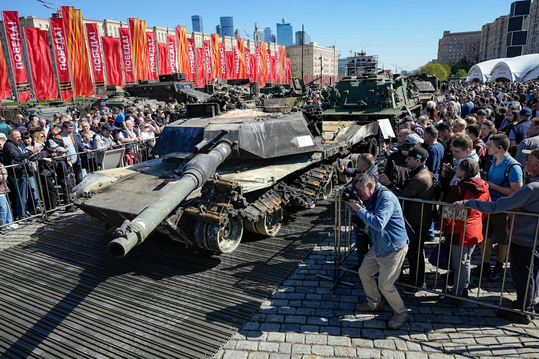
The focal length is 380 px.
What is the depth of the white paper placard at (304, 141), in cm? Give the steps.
Edges: (297, 143), (313, 140)
Actual size ≈ 35.8 cm
Size in the image = √((313 - 297)² + (143 - 140)²) = 16 px
Depth = focal length × actual size / size in the image = 380 × 35.8 / 16 = 850.2 cm
